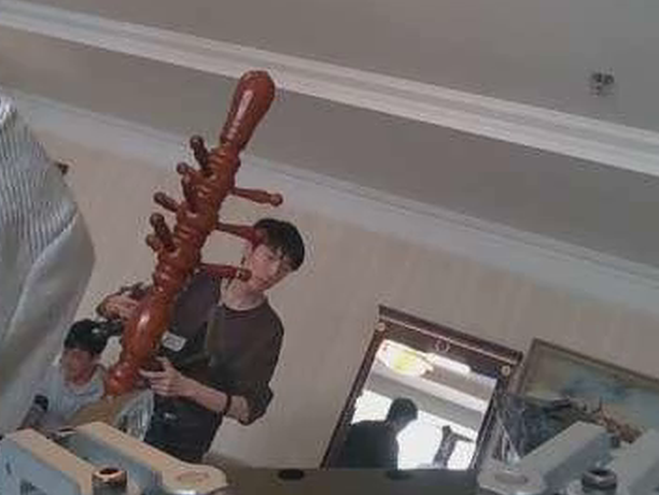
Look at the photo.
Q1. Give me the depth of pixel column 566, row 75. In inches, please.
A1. I'd estimate 105.1 in.

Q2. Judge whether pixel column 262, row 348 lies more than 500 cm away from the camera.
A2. Nope

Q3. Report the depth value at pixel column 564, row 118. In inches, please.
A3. Close to 115.3 in.

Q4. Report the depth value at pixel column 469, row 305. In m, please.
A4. I'd estimate 3.803 m.

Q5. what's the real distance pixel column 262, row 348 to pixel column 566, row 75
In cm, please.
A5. Roughly 145.9 cm.

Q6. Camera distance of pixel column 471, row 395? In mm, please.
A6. That's 3602 mm.

